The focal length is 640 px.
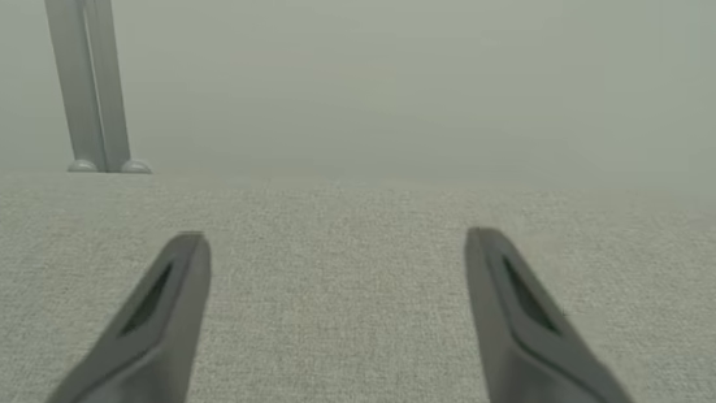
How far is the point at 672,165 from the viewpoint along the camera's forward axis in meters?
0.82

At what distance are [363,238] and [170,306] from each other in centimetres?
32.1

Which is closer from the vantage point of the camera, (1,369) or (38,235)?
(1,369)

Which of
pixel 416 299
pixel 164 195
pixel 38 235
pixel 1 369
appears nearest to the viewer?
pixel 1 369

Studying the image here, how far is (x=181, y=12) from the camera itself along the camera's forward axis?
712 mm

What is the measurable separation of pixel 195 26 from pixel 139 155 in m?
0.18

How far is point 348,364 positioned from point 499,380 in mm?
220

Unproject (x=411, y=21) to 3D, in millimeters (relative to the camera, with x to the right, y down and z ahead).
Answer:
(59, -201, 727)

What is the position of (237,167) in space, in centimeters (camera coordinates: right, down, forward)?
(-15.1, -4.2, 79.4)

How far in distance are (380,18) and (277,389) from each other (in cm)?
53.1

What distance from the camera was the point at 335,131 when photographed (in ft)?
2.58

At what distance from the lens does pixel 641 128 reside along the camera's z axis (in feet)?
2.62

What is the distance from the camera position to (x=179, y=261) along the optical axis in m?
0.10

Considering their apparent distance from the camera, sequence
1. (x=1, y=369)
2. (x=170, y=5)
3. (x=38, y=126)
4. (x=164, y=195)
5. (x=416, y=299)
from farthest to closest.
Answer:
(x=38, y=126) → (x=170, y=5) → (x=164, y=195) → (x=416, y=299) → (x=1, y=369)

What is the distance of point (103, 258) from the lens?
0.36 m

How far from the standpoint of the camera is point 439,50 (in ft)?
2.44

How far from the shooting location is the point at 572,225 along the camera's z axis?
1.454ft

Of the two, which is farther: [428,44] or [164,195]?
[428,44]

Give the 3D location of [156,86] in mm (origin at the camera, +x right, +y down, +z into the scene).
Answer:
(-241, -137, 754)

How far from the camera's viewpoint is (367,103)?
771 mm

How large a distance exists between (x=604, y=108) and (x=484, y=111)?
143mm

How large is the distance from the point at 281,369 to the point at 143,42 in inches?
21.62

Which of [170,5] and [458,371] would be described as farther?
[170,5]
